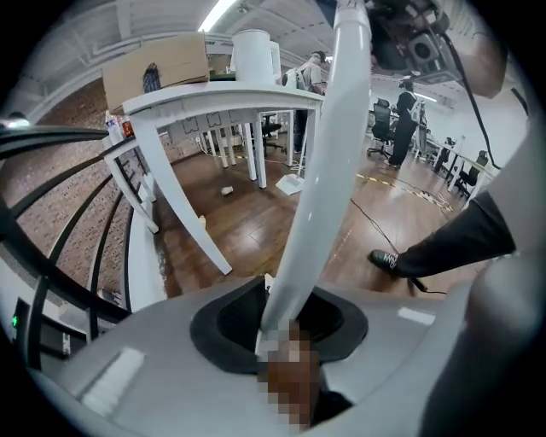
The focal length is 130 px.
(1) Is it the point at (305,246) or the point at (368,161) that's farther from the camera?
[A] the point at (305,246) [B] the point at (368,161)
Solution: [B] the point at (368,161)
(2) Quick one: the point at (223,276) nearer the lens than the point at (374,129)?
[A] No [B] Yes
Solution: [B] Yes
(3) In three-dimensional space, how far apart are the point at (305,246) and the point at (268,142)?
[A] 172 centimeters [B] 341 centimeters
Solution: [B] 341 centimeters
(4) The point at (184,204) is how far from the camera?
[A] 16 centimeters [B] 34 centimeters
Solution: [B] 34 centimeters
(5) Along the optical axis, what's the offset from the point at (304,246) to the point at (268,142)?
[A] 289 centimeters [B] 38 centimeters [C] 75 centimeters [D] 147 centimeters
Solution: [A] 289 centimeters
(6) Estimate how far the point at (184,204) lies from the point at (223,276) in the physical scene.
[A] 79 centimeters [B] 47 centimeters
Solution: [B] 47 centimeters
